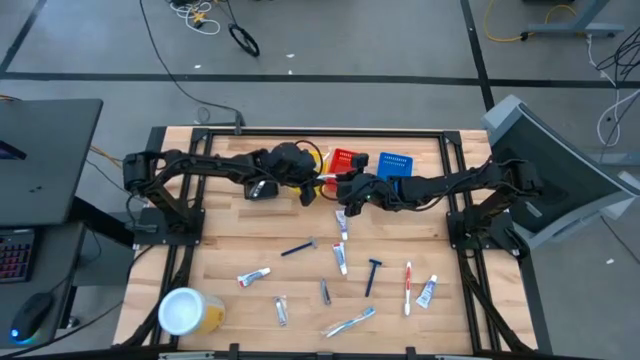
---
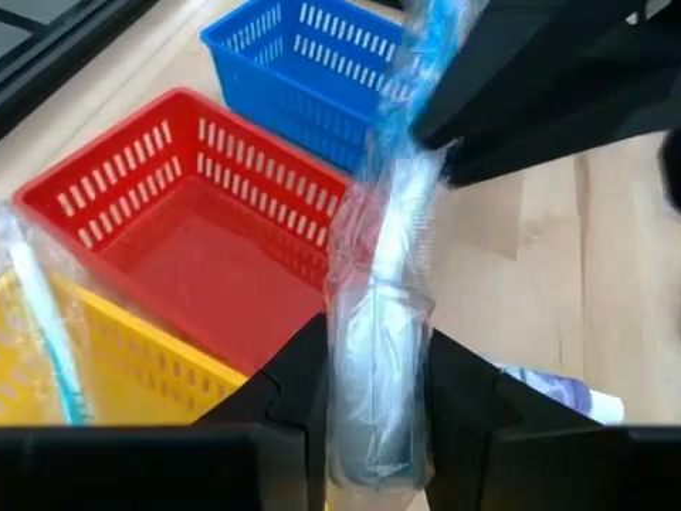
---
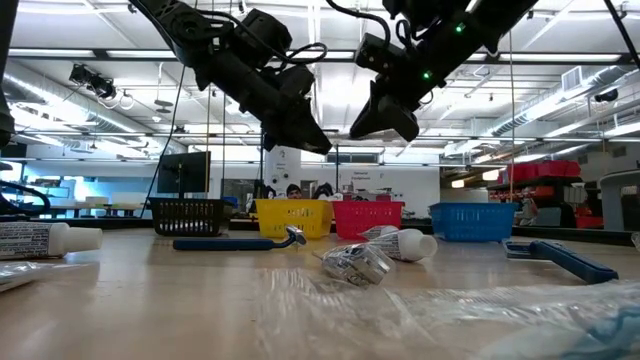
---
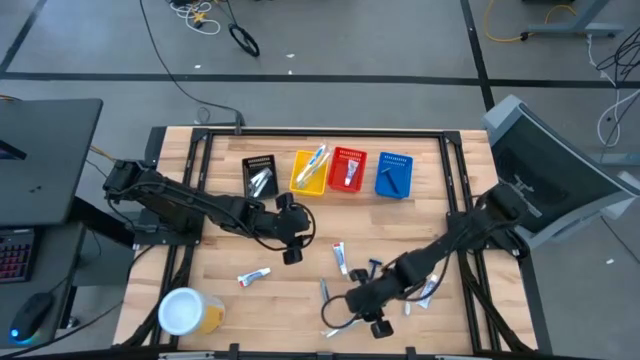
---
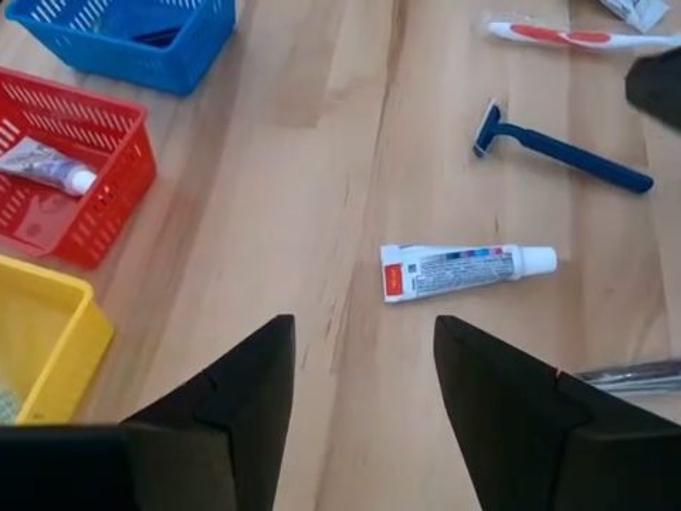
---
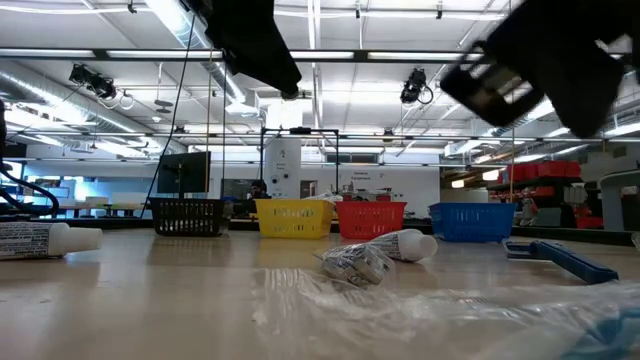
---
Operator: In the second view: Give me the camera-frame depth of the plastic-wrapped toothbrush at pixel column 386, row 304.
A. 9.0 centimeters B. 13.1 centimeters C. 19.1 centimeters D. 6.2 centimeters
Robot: A.
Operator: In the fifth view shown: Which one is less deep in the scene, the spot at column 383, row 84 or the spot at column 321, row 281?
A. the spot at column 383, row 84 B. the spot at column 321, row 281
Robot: B.
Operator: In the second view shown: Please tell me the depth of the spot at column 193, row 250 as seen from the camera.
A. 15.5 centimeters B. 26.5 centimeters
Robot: B.
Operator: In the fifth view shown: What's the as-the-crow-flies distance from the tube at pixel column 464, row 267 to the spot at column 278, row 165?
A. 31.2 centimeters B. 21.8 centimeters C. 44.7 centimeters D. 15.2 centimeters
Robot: D.
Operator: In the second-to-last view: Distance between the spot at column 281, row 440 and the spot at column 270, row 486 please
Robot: 1.0 centimeters
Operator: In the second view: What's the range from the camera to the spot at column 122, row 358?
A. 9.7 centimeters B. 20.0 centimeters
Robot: B.
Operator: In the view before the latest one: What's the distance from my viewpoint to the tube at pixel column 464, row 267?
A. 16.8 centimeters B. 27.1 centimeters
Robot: B.
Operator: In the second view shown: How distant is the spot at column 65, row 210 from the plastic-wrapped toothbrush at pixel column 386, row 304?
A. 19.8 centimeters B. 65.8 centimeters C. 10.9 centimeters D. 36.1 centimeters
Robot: A.
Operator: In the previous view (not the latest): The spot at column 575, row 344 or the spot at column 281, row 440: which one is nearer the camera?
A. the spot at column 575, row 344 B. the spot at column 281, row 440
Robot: B.
